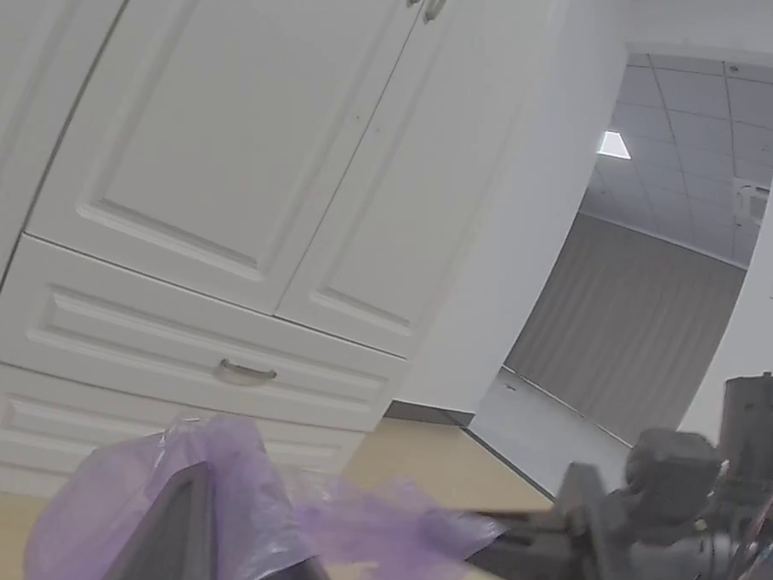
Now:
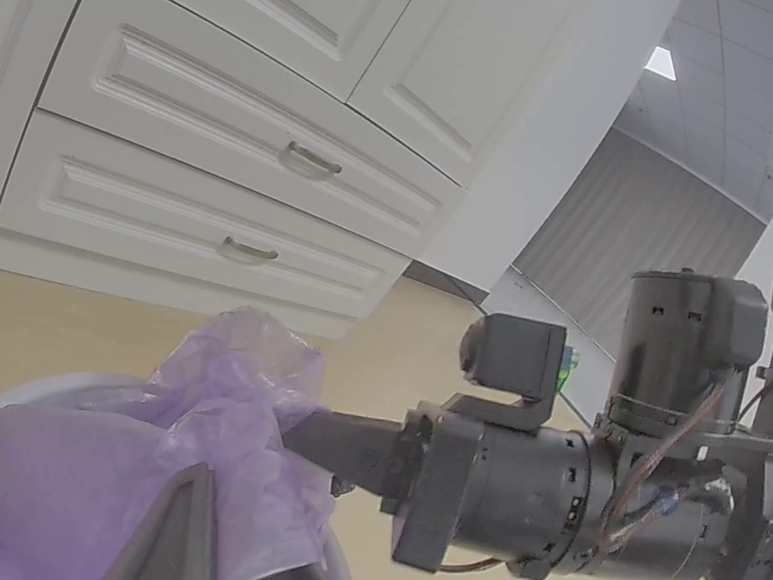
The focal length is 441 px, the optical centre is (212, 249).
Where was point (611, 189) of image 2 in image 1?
[587, 273]
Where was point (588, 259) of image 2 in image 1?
[577, 347]
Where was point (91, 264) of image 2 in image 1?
[46, 478]
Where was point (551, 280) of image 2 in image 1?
[545, 373]
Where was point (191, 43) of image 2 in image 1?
[115, 291]
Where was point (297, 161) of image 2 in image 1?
[231, 374]
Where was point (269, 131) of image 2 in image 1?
[201, 353]
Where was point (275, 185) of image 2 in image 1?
[214, 397]
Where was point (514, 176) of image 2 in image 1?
[479, 301]
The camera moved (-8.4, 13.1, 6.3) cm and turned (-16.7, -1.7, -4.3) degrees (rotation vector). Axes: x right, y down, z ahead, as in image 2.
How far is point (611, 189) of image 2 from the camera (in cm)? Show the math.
In image 1: (587, 273)
Lens distortion: too large to triangulate
Depth by eye ≈ 465.1 cm
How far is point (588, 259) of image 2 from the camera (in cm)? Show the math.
In image 1: (577, 347)
Lens distortion: too large to triangulate
Depth by eye ≈ 480.9 cm
